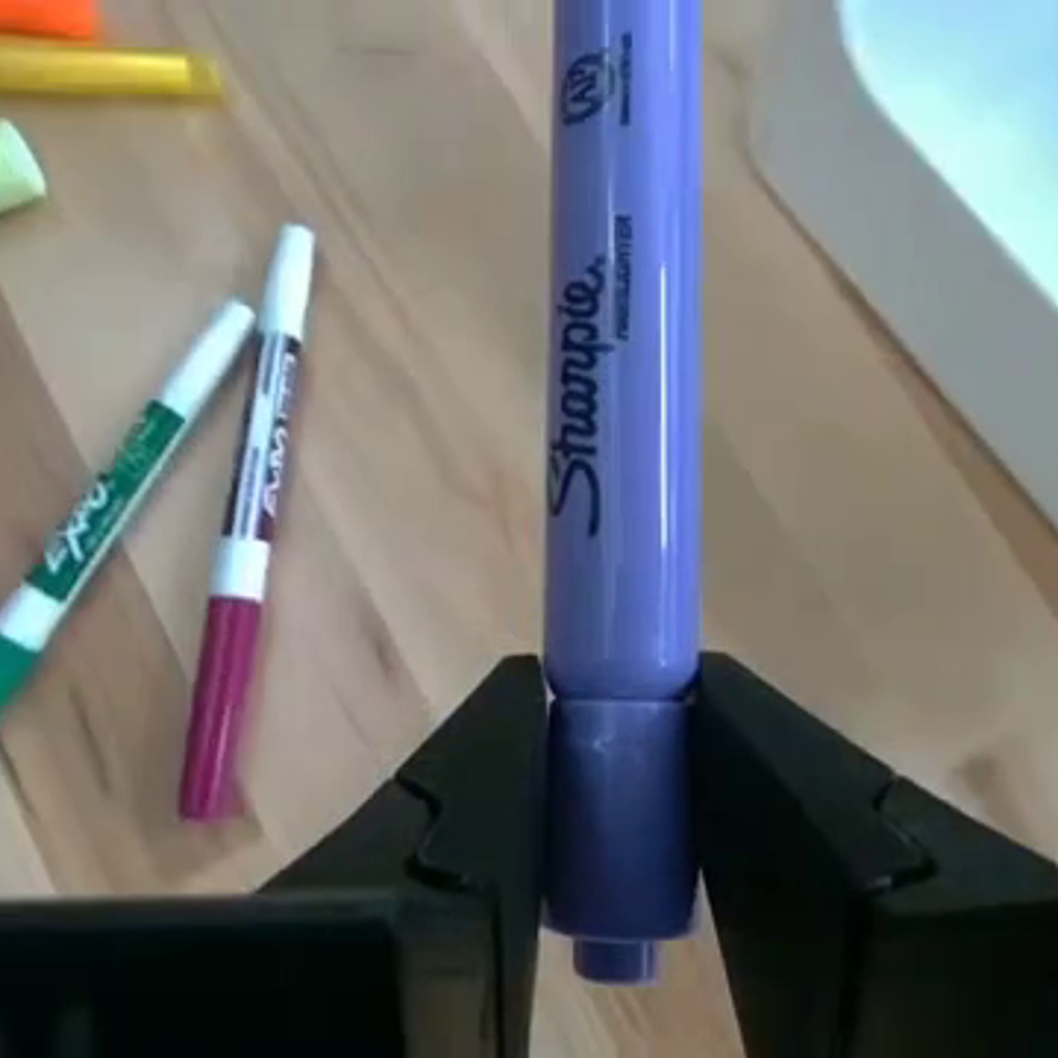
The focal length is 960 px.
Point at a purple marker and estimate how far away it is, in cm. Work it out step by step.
Location: (624, 442)
Opposite edges: (548, 493), (697, 493)
Size in the image = 697 - 548 = 149 px
True size ≈ 1.6 cm
Distance = focal length * true size / size in the image = 960 * 1.6 / 149 = 10.3 cm
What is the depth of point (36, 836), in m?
0.20
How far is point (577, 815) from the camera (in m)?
0.10
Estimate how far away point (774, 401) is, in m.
0.23
